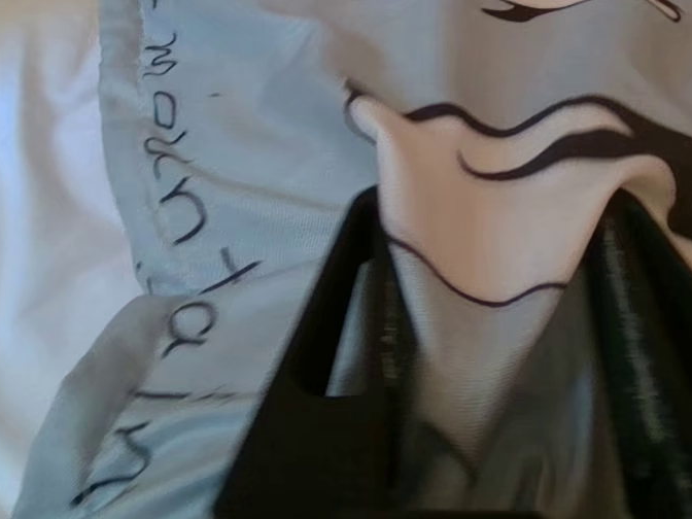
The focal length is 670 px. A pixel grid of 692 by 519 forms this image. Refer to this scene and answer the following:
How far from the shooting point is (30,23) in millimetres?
446

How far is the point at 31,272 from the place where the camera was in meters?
0.337

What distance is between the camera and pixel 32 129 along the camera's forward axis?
1.280 feet

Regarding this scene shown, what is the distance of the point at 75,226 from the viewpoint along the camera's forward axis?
0.353 meters

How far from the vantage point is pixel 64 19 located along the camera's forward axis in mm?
448

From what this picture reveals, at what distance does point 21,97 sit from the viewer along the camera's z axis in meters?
0.404
